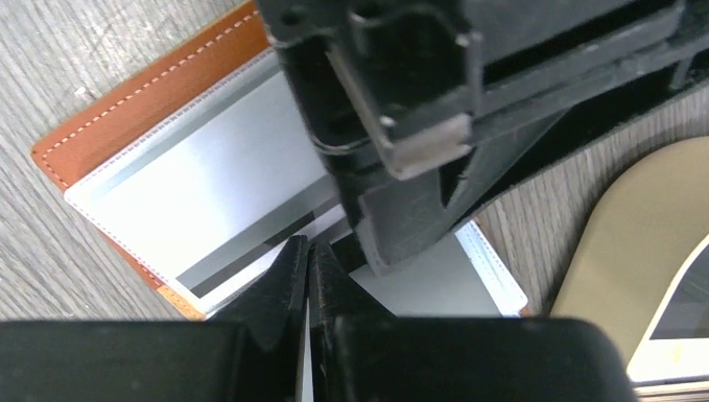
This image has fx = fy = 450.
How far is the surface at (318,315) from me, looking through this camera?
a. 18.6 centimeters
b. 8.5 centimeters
b.

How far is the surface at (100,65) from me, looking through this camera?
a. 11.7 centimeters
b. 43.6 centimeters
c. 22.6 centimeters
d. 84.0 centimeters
a.

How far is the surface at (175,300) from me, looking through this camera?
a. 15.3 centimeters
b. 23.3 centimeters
a.

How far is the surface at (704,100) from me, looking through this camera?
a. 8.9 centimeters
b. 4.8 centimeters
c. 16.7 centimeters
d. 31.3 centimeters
c.

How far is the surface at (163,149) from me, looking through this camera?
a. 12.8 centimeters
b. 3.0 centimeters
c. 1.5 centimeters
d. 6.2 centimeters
a.

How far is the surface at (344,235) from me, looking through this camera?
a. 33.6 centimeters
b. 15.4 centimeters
b.

